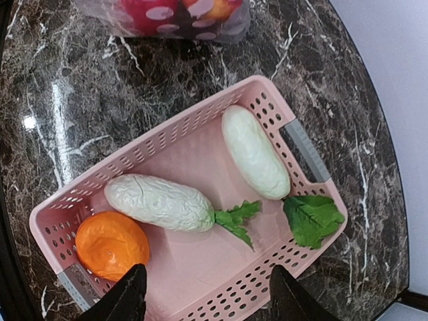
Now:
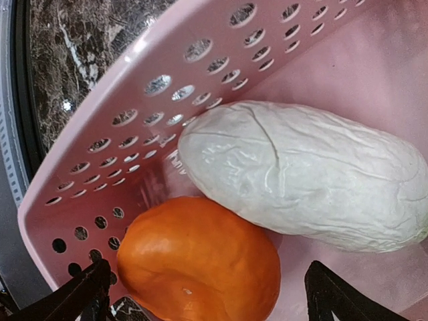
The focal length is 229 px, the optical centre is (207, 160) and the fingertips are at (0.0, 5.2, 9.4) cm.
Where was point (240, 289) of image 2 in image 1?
[132, 241]
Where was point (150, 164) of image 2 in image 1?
[85, 199]
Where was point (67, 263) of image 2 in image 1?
[52, 239]
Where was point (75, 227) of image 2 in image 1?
[52, 225]
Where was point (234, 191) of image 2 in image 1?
[128, 204]
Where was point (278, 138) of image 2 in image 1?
[143, 186]
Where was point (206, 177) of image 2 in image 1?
[117, 200]
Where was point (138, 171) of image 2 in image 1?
[79, 202]
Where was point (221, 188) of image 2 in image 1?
[123, 204]
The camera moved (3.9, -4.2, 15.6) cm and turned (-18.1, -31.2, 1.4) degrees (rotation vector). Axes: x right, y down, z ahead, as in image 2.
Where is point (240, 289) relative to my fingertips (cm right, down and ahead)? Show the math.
Match in image 1: (132, 241)
Lens distortion: noticeable, but triangulation still works here
Corrected for the turn = (132, 241) rotated by (18.1, 31.2, -1.4) degrees = (263, 163)
Parallax in y = 163 - 289 = -126 px
Pixels from centre = 163 - 160 = 3 px
Depth = (focal length * move down - pixels from centre * move ahead) / parallax = (229 * (-4.2) - 3 * 15.6) / (-126) = (-961.8 - 46.8) / (-126) = -1008.6 / (-126) = 8.0 cm
Right of the camera ~ 1.3 cm
Down from the camera ~ 5.1 cm
Offset = (right, down, depth) - fingertips = (1.3, 5.1, 8.0) - (0.0, 5.2, 9.4) = (1.3, -0.1, -1.4) cm
If I closed now, would that point be between the fingertips? yes
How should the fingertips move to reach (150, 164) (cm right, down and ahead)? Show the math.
Match in image 1: (85, 199)
Lens distortion: too large to triangulate
Estimated depth ~ 13.5 cm
Right of the camera = (x - centre x) * depth / focal length = (150 - 207) * 13.5 / 229 = -3.4 cm
Down from the camera = (y - centre y) * depth / focal length = (164 - 160) * 13.5 / 229 = 0.2 cm
Offset = (right, down, depth) - fingertips = (-3.4, 0.2, 13.5) - (0.0, 5.2, 9.4) = (-3.4, -5.0, 4.1) cm
If I closed now, would that point be between the fingertips? no
